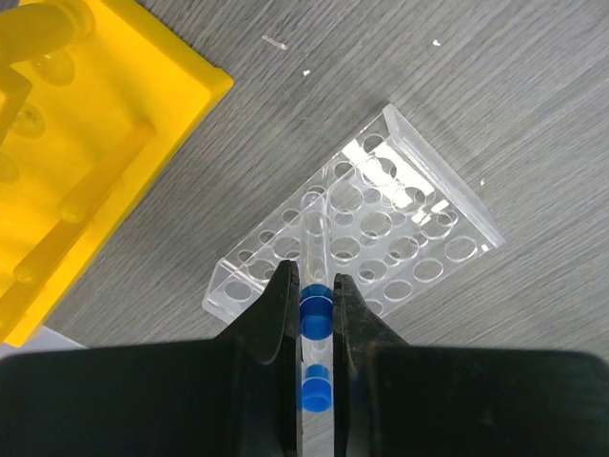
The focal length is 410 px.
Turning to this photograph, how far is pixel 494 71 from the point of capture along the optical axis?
172 millimetres

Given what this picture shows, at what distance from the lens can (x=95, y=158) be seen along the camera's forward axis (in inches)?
7.64

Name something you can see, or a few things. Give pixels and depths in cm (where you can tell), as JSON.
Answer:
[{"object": "yellow tube rack", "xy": [49, 171], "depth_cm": 20.1}, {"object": "clear tube rack", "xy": [402, 219]}, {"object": "blue-capped tube", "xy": [315, 307], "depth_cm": 12.8}]

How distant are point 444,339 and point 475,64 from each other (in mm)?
177

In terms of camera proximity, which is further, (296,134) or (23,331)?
(23,331)

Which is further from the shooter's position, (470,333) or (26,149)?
(470,333)

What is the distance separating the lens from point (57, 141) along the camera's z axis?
0.626 ft

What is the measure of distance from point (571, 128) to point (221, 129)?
16.4 cm

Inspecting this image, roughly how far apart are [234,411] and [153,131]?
0.540 ft

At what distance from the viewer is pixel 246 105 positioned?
0.189 metres

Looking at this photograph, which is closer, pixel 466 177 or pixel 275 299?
pixel 275 299

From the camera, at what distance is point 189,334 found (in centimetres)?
28.2

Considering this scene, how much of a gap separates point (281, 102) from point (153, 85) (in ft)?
0.175

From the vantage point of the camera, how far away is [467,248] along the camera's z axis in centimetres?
18.2

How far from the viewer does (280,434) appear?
0.067 metres

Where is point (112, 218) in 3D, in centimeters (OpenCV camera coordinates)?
(-9.7, -0.5, 21.3)

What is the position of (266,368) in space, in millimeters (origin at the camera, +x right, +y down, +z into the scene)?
(-5, 17, 51)

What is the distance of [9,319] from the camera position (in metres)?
0.162
